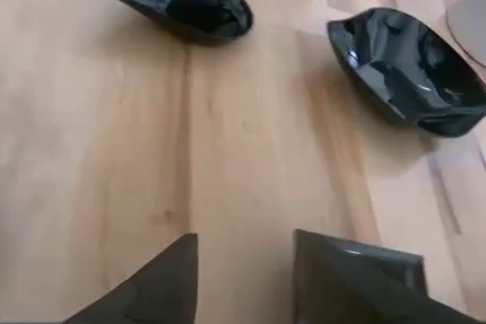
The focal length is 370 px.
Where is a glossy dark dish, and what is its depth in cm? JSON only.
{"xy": [428, 92], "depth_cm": 20.9}
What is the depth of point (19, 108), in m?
0.150
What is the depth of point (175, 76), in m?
0.181
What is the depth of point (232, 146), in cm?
17.3
